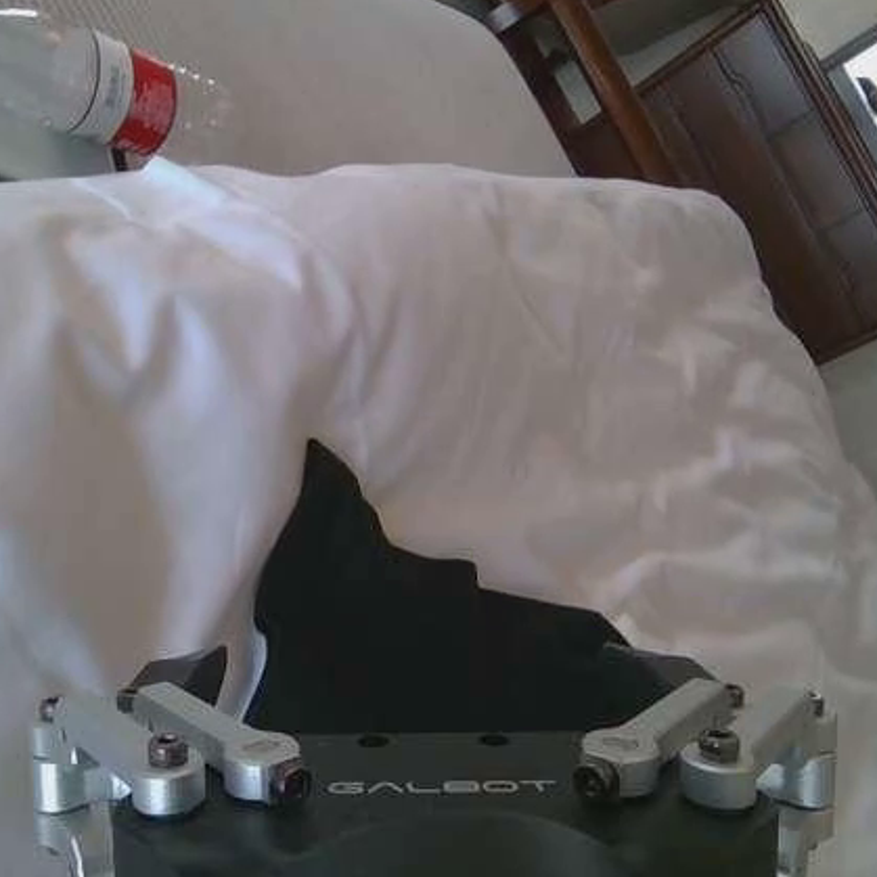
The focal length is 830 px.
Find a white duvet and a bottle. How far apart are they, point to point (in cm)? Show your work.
White duvet: pixel (7, 419), depth ≈ 19.6 cm
Bottle: pixel (78, 80), depth ≈ 49.1 cm
Difference across the image ≈ 24.0 cm
Depth difference = 49.1 - 19.6 = 29.5 cm
Straight-line distance = sqrt(difference across the image^2 + depth difference^2) = sqrt(24.0^2 + 29.5^2) = 38.0 cm
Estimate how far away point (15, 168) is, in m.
0.47
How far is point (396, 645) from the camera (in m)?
0.31
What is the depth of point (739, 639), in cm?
59.8
